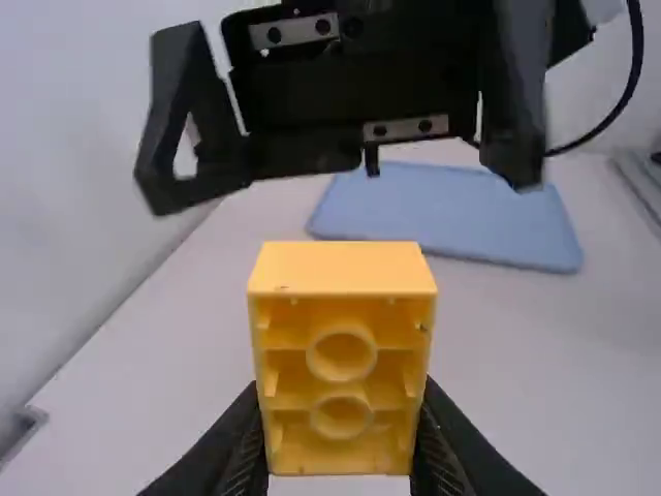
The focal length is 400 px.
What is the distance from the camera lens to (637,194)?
69.9cm

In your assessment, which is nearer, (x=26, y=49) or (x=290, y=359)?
(x=290, y=359)

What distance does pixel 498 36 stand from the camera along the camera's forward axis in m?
0.111

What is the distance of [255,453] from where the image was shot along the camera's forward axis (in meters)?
0.074

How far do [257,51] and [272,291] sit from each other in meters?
0.126

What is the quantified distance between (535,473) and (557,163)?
68.3 cm

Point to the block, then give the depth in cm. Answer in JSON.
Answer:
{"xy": [340, 357], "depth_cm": 8.0}

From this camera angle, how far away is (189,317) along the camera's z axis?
18.15 inches

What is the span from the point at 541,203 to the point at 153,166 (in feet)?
2.274

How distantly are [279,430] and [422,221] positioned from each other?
1.845 feet

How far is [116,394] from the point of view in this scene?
378mm

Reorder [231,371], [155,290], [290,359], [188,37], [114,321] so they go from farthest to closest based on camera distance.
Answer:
[155,290]
[114,321]
[231,371]
[188,37]
[290,359]

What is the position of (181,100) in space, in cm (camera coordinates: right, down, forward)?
(-4.8, -4.6, 12.2)

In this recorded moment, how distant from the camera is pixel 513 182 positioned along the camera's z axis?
0.108m

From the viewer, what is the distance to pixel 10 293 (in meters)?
0.363

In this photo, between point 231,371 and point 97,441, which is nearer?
point 97,441

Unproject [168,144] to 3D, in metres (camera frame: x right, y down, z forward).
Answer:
(-0.048, -0.030, 0.112)

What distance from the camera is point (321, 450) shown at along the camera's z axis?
8.6 cm
